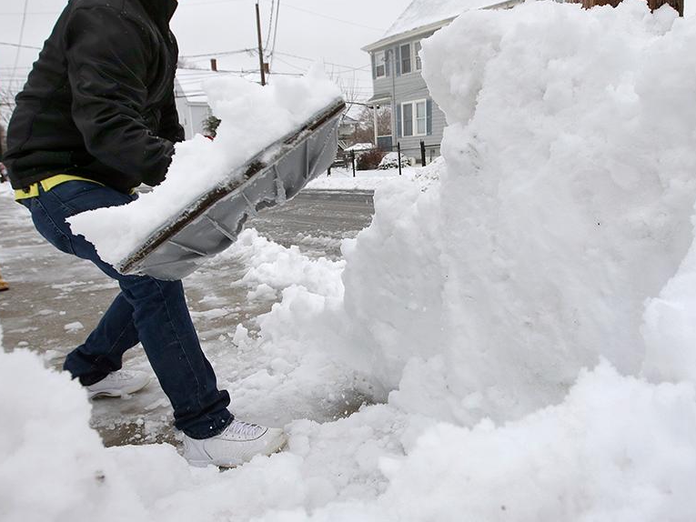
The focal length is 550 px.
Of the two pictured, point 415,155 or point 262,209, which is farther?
point 415,155

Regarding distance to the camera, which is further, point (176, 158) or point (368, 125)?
point (368, 125)

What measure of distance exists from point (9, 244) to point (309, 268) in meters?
5.62

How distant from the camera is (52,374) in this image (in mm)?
1161

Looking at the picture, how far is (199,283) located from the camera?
190 inches

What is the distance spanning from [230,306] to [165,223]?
2.55 metres

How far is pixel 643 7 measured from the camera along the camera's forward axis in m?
1.87

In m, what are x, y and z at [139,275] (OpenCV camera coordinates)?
(-0.74, 0.05, 1.98)

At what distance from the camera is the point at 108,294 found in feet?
15.5

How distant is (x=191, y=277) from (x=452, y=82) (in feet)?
11.7

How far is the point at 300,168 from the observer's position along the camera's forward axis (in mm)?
1938

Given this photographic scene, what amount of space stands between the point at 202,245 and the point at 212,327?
1909mm

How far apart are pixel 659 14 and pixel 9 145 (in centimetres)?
249

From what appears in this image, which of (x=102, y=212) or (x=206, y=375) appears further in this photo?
(x=206, y=375)

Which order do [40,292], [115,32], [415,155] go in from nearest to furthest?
[115,32]
[40,292]
[415,155]

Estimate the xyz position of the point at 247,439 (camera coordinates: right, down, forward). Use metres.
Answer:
(-0.37, 0.66, 2.07)

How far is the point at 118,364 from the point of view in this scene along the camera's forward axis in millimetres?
2741

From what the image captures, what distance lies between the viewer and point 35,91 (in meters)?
2.03

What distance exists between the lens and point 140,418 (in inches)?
99.5

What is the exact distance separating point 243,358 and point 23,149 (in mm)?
1504

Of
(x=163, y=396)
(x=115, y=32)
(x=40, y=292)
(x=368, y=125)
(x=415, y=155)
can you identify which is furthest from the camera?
(x=368, y=125)

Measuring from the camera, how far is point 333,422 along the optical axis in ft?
7.24

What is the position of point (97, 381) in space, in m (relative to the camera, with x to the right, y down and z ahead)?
(-1.22, 0.59, 2.74)
